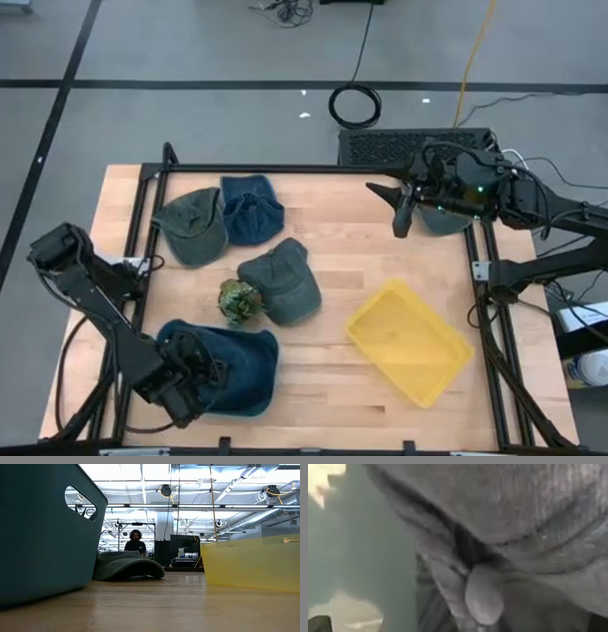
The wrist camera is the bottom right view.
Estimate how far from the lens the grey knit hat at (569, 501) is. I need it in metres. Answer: Seen from the camera, the grey knit hat at (569, 501) lies at a depth of 0.055 metres.
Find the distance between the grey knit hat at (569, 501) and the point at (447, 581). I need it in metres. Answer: The actual distance between the grey knit hat at (569, 501) and the point at (447, 581) is close to 0.043 metres.
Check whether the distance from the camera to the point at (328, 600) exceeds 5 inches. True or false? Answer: True
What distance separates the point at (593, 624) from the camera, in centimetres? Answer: From where the picture was taken, the point at (593, 624) is about 10.6 centimetres away.
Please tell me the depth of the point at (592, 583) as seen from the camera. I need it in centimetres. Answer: The point at (592, 583) has a depth from the camera of 6.5 centimetres.
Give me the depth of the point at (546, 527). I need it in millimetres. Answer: From where the picture was taken, the point at (546, 527) is about 58 millimetres away.
